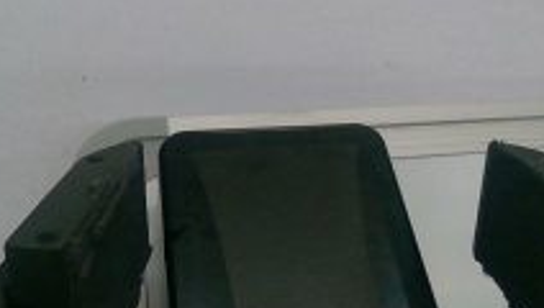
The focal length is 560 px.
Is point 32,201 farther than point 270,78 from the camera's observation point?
No

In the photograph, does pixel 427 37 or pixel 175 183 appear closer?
pixel 175 183

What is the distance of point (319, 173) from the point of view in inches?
4.48

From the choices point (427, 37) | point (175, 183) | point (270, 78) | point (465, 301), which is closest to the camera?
point (175, 183)

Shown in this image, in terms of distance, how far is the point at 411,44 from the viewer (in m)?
0.198

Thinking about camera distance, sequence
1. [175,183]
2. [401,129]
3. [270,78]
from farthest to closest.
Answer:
1. [270,78]
2. [401,129]
3. [175,183]

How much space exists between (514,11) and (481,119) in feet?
0.248

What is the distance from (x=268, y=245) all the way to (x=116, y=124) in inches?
2.40

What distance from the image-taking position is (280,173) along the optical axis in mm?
113

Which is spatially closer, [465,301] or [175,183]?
[175,183]

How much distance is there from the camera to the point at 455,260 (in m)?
0.143

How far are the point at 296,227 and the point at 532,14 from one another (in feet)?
0.522

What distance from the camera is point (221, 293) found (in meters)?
0.097

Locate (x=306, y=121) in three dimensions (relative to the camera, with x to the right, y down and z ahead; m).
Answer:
(0.010, -0.009, 0.157)

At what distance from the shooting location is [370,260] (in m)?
0.104

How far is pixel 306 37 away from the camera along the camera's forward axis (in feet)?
0.636

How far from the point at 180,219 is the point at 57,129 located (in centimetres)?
8.0

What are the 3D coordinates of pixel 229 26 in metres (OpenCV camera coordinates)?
(-0.015, -0.043, 0.192)

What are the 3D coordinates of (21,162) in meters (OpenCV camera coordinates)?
(-0.069, 0.003, 0.151)

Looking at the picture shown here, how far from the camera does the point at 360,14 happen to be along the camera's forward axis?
20.4 cm

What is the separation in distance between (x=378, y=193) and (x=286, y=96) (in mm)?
71

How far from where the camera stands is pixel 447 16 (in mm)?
209
